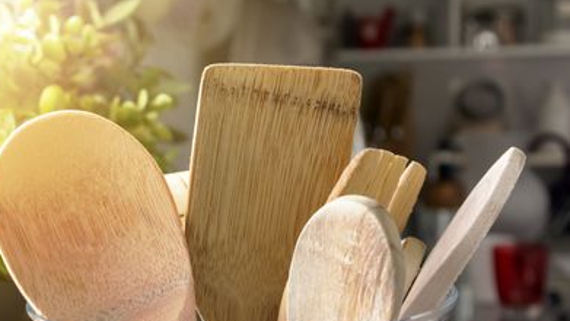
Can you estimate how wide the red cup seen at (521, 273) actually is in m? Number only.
0.07

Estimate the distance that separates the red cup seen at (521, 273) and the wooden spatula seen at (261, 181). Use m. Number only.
1.69

